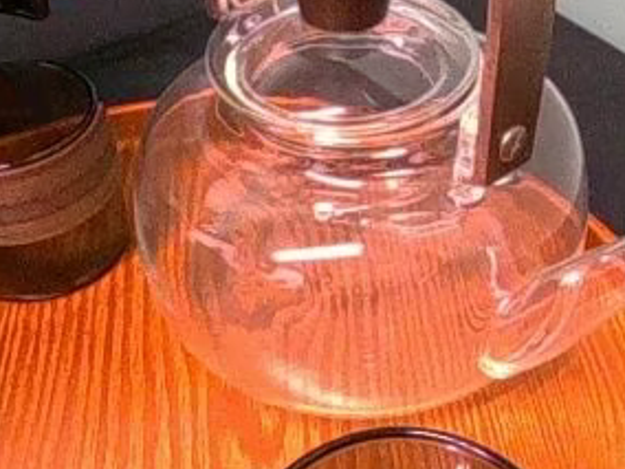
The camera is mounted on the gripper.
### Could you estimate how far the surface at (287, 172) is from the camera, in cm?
23.6cm from the camera.

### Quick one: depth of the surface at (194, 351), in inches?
It's roughly 10.7in from the lens.

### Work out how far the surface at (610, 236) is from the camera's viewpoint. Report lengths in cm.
I'd say 30.3cm.

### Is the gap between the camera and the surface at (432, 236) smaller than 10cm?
No.

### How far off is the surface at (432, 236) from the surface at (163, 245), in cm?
Around 8.3cm.

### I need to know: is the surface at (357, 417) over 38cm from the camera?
No.

